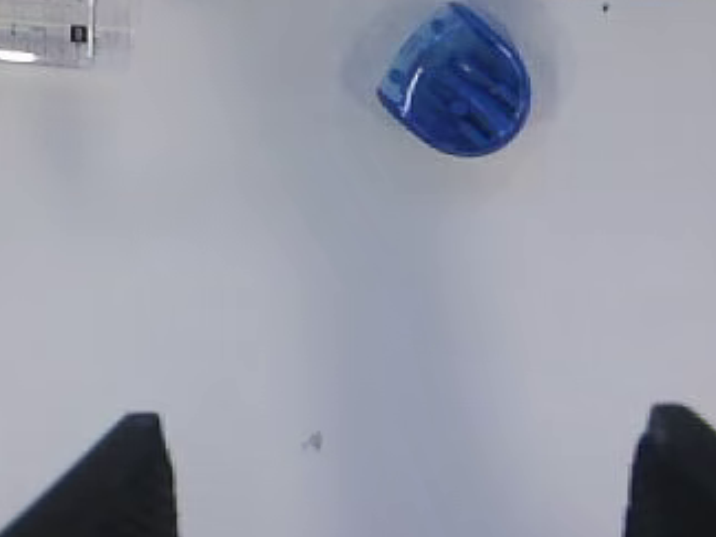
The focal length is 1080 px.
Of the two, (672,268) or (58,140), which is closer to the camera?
(672,268)

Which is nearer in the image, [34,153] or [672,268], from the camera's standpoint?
[672,268]

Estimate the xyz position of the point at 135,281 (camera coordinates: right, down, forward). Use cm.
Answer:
(-6.9, 0.4, 34.1)

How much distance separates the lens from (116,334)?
0.346 metres

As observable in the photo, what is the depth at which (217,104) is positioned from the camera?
326 mm

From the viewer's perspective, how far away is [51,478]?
0.360 metres

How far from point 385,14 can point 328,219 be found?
2.50 inches

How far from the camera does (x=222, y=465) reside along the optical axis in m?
0.348

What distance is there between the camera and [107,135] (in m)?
0.334

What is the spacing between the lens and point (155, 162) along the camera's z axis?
1.092ft

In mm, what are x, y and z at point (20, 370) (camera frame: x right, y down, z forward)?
(-107, 32, 354)

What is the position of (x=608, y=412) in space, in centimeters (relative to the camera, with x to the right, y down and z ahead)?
(7.5, 4.3, 32.2)

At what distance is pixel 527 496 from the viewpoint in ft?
1.088

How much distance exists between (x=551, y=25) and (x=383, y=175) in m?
0.065

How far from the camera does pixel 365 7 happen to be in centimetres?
31.2

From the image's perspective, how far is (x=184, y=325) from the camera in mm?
342

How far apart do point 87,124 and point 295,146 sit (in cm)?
6.5

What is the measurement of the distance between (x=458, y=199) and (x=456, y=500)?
0.305ft

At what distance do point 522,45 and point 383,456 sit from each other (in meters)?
0.132

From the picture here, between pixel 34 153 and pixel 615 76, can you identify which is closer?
pixel 615 76

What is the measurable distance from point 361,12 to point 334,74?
2.0cm
